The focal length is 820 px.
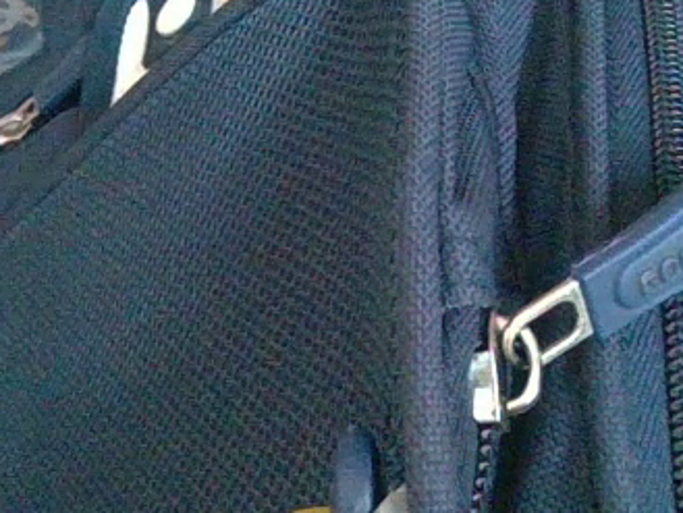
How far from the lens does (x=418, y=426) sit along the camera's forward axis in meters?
0.077

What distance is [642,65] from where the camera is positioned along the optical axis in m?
0.115

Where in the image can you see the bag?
(125, 391)

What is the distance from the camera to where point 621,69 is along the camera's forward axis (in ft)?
0.377

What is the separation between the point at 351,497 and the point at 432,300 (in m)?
0.022

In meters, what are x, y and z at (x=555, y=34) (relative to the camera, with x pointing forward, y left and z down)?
(0.119, -0.031, -0.032)

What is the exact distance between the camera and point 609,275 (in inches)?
3.55

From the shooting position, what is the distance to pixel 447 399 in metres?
0.079

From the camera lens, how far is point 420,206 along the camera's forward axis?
0.086 meters

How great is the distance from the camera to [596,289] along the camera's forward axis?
0.296 feet

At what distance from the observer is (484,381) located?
86 millimetres

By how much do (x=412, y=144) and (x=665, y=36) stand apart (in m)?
0.050

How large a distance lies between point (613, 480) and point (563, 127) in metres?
0.049

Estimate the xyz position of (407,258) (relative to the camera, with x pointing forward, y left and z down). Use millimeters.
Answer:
(84, -7, 0)

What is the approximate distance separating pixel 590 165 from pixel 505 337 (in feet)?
0.102
